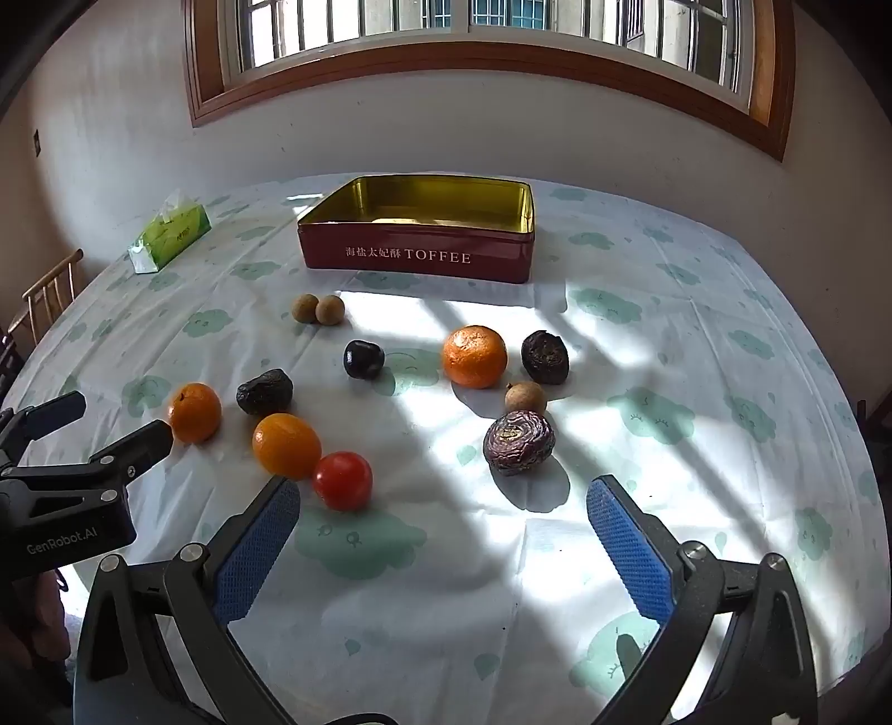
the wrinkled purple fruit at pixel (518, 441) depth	0.168 meters
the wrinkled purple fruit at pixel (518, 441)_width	0.037 meters
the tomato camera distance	0.156 meters
